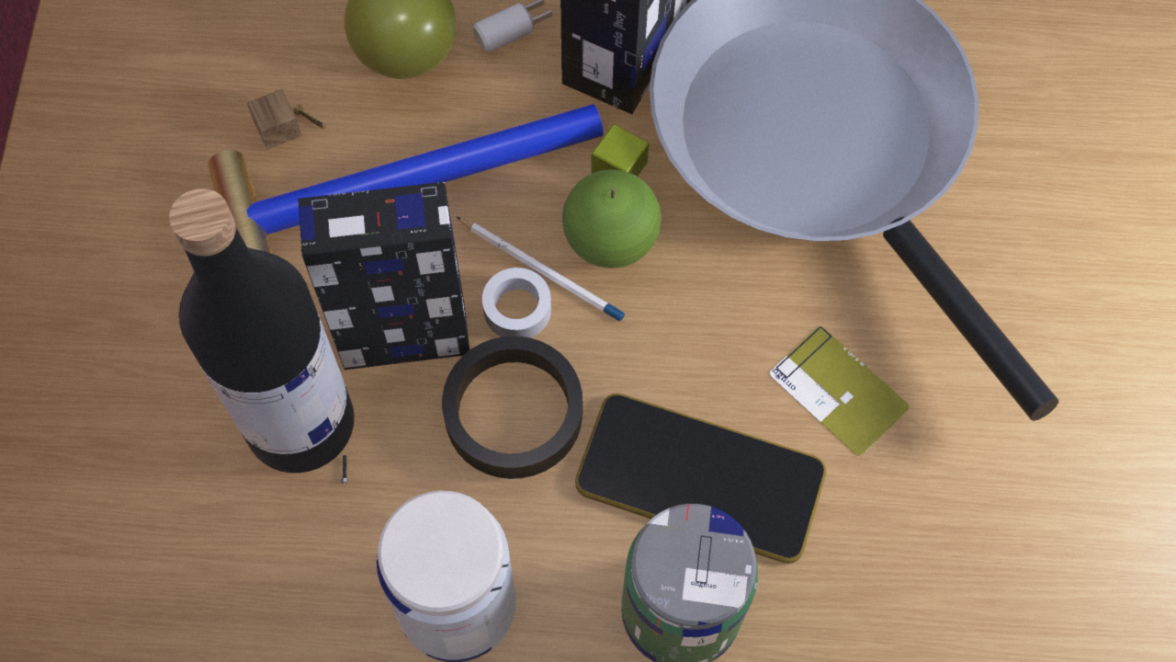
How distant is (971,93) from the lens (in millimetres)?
1094

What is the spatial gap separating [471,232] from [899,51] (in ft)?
1.175

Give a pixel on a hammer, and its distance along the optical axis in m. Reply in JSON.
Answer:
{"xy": [396, 172], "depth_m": 1.085}

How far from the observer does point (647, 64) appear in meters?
1.108

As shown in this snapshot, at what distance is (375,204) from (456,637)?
264mm

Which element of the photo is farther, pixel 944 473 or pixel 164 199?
pixel 164 199

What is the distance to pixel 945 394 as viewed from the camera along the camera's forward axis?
1046mm

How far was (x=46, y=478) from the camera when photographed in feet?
3.334

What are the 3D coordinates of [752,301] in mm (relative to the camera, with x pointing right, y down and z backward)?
(118, -21, -1074)

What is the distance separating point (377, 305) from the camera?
0.961 meters

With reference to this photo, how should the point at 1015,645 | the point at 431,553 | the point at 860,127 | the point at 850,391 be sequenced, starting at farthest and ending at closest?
the point at 860,127, the point at 850,391, the point at 1015,645, the point at 431,553

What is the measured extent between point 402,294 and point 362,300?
0.085 feet

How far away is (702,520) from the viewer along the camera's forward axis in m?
0.882

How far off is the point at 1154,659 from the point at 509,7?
655mm

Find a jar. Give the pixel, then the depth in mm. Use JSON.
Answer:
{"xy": [688, 584], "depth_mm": 867}

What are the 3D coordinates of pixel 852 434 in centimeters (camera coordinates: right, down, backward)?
(18.2, 7.1, -103.3)

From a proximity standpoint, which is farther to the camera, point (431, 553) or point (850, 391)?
point (850, 391)

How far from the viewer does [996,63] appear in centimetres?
115.6

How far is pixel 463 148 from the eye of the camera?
109.3cm
